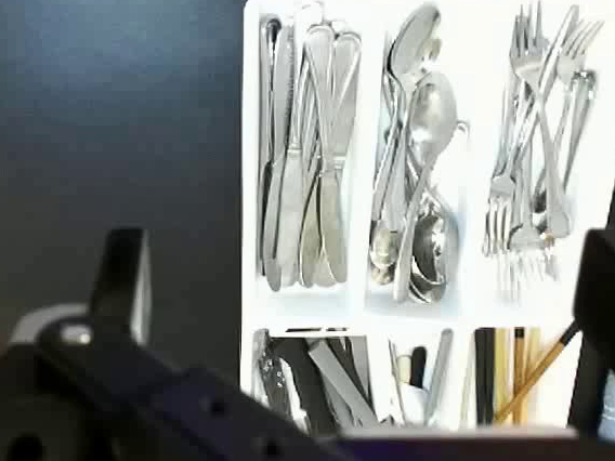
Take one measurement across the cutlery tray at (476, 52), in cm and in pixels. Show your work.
Physical span: about 29.2 cm
Edges: (242, 205), (608, 208)
Apparent span = sqrt((608 - 242)^2 + (208 - 205)^2) = 366 px
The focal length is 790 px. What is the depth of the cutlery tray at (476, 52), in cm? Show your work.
Distance = focal length * physical span / apparent span = 790 * 29.2 / 366 = 63.0 cm
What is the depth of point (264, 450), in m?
0.085
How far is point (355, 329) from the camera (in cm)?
67.6
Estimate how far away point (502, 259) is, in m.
0.675
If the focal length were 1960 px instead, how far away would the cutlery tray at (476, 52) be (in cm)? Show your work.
Distance = focal length * physical span / apparent span = 1960 * 29.2 / 366 = 156.4 cm
